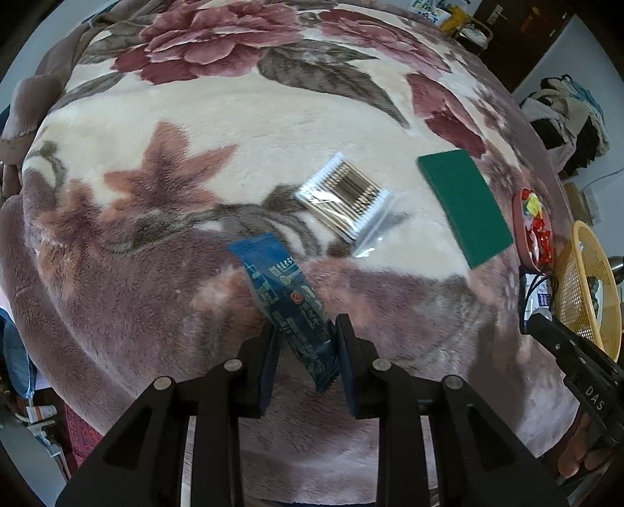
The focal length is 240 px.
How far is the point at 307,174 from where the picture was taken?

238 millimetres

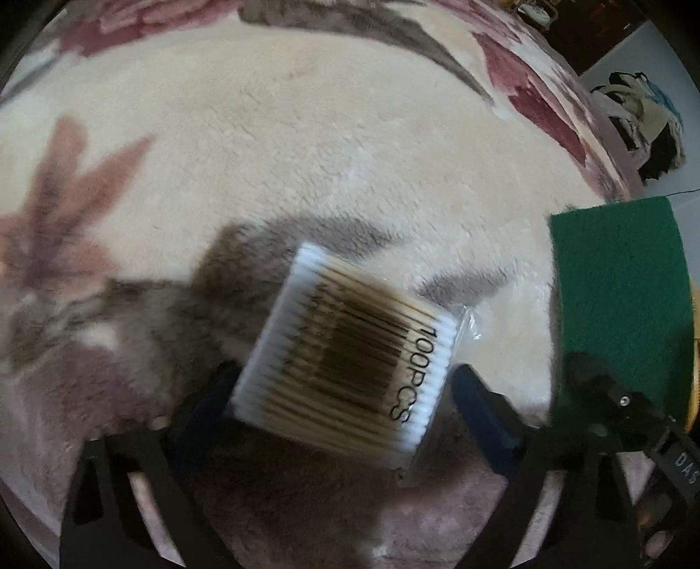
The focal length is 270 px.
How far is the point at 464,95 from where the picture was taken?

142 millimetres

